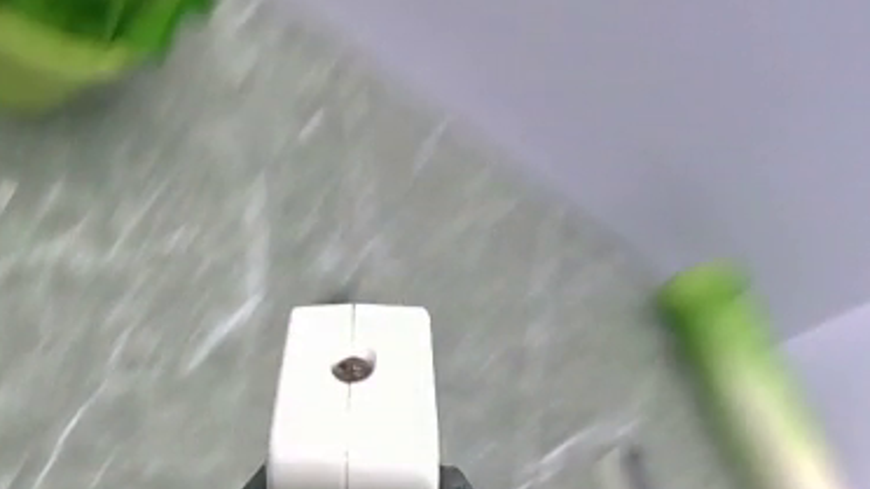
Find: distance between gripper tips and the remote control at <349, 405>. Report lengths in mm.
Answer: 43
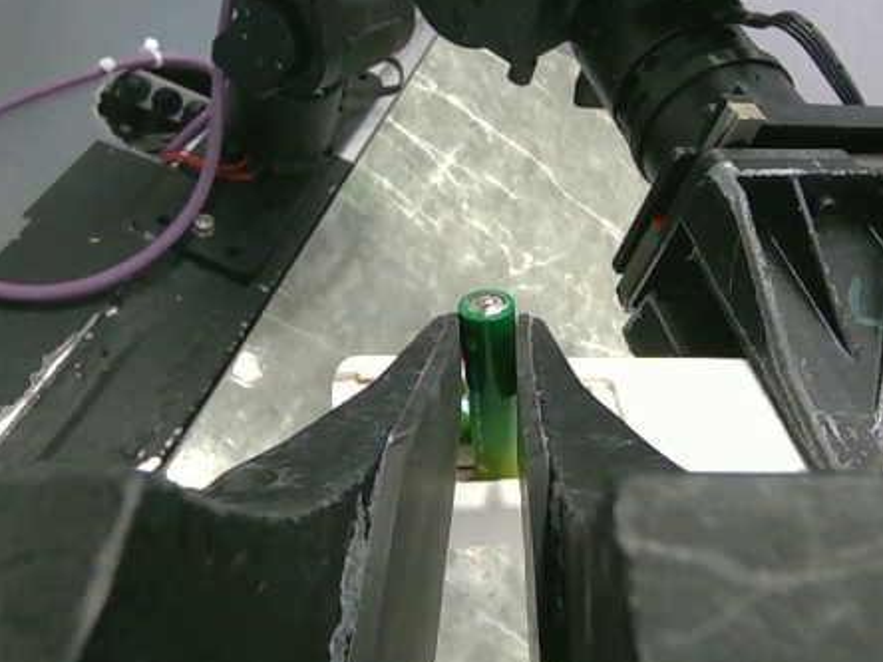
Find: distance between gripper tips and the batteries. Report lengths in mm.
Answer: 9
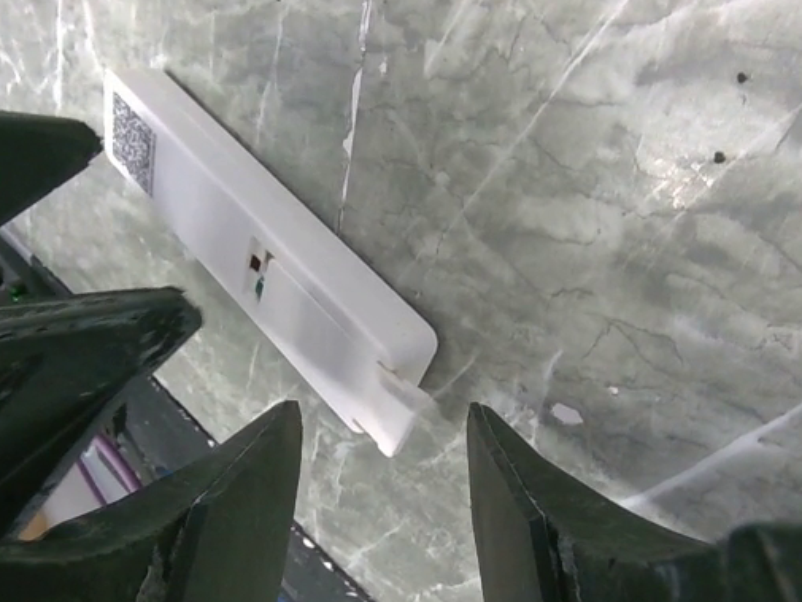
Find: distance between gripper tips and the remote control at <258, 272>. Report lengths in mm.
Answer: 65
